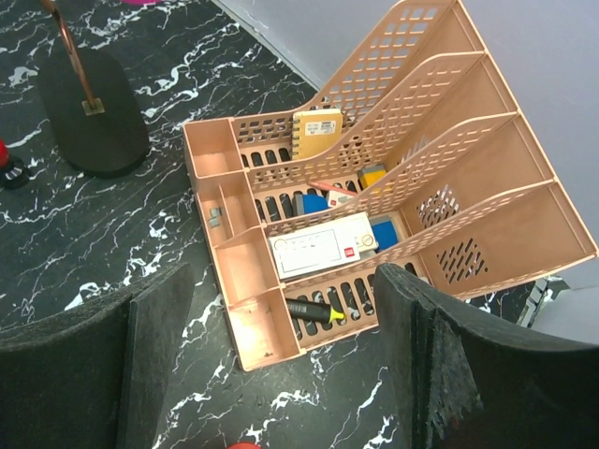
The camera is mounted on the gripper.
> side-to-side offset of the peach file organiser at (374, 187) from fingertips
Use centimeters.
11 cm to the right
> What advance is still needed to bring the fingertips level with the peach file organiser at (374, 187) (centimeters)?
about 25 cm
